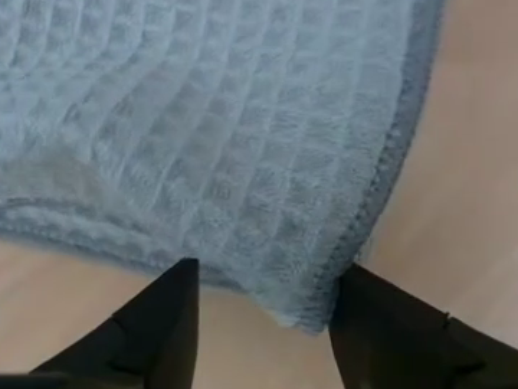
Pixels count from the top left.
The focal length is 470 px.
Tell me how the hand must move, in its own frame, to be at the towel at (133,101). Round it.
Move 3 centimeters to the left, 4 centimeters up and 2 centimeters forward.
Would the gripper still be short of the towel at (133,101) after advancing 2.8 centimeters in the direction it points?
no
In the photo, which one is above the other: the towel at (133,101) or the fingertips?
In the photo, the towel at (133,101) is above the fingertips.
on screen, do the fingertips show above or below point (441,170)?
The fingertips appear below point (441,170) in the 2D image.
